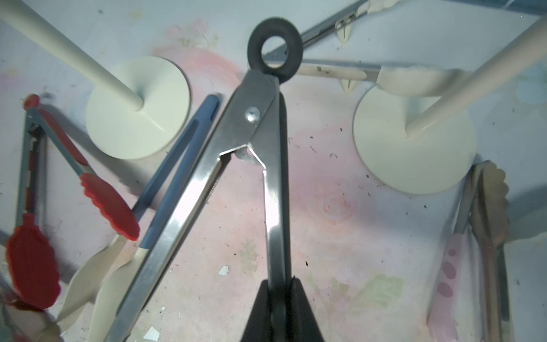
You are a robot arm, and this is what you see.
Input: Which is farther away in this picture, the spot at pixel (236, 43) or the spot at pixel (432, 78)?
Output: I'd go with the spot at pixel (236, 43).
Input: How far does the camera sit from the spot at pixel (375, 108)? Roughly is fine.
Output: About 9 inches.
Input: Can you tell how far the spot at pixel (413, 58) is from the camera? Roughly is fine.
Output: The spot at pixel (413, 58) sits about 10 inches away.
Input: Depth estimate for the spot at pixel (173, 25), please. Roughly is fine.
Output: 11 inches.
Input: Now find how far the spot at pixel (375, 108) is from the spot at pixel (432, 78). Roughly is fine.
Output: 2 inches
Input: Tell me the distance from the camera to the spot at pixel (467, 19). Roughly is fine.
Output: The camera is 10 inches from the spot at pixel (467, 19).
